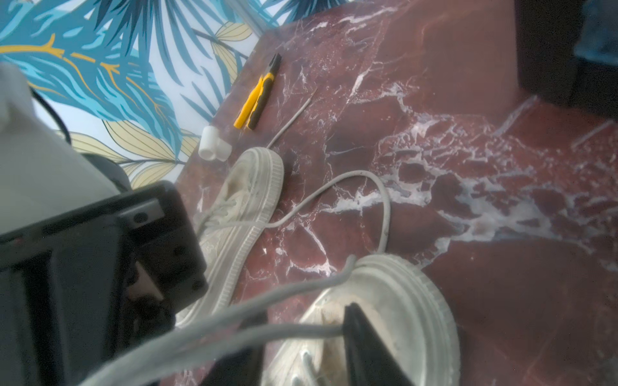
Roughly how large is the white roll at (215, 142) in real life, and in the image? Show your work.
Real span ≈ 5.5 cm
Edge pixels: (212, 160), (218, 132)
Span in pixels = √((218 − 212)² + (160 − 132)²) = 29 px
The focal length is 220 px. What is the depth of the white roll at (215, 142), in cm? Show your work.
Distance from the camera = focal length × real span ÷ span in pixels = 220 × 5.5 ÷ 29 = 41.7 cm
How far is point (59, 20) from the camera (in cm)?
45.1
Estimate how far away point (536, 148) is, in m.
0.154
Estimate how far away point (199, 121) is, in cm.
67.4
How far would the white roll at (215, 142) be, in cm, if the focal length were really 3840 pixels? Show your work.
Distance from the camera = focal length × real span ÷ span in pixels = 3840 × 5.5 ÷ 29 = 728.3 cm
